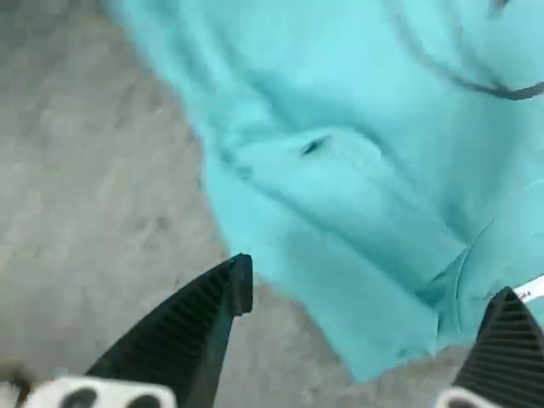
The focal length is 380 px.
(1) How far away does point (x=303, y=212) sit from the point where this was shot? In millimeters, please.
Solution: Roughly 183 mm.
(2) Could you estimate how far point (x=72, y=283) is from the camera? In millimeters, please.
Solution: Roughly 178 mm.
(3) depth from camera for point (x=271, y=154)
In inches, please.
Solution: Roughly 6.8 in.
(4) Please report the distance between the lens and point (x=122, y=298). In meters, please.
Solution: Roughly 0.183 m.
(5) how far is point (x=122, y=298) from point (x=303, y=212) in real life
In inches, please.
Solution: Roughly 3.7 in.
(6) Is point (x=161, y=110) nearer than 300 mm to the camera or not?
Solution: Yes.
